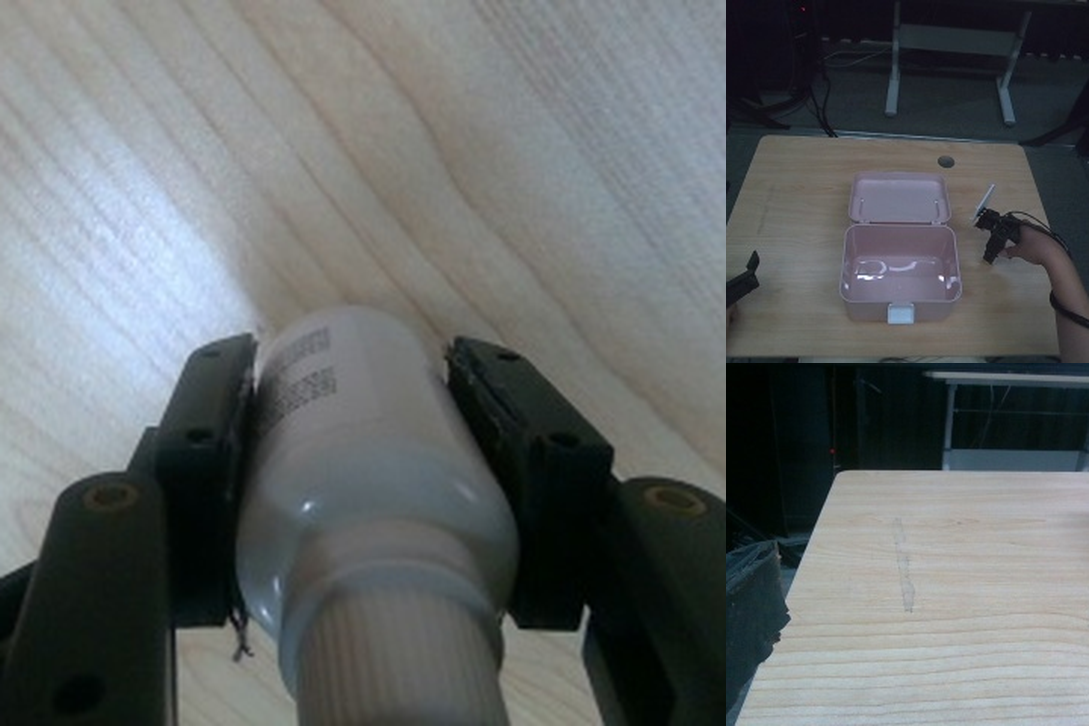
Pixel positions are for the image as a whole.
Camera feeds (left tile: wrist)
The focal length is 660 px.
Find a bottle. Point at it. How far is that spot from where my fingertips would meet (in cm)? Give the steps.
Where the fingertips would meet: at (339, 400), depth ≈ 11.2 cm
Bottle: at (369, 454), depth ≈ 7.2 cm
Forward = object depth − fingertip depth = 7.2 − 11.2 = -4.0 cm
Right of the fingertips ≈ 0.0 cm
Down from the fingertips ≈ 0.4 cm
Straight-line distance = √(forward² + right² + down²) = √((-4.0)² + 0.0² + 0.4²) = 4.0 cm
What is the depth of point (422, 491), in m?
0.071
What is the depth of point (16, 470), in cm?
14.0
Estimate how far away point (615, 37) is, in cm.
10.8
